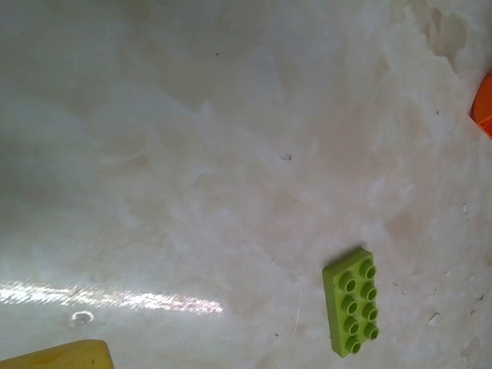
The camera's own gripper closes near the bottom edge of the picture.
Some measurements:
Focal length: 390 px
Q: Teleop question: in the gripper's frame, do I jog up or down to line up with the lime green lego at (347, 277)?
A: down
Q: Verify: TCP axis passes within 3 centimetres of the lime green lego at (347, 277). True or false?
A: false
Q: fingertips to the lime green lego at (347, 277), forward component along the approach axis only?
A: 110 millimetres
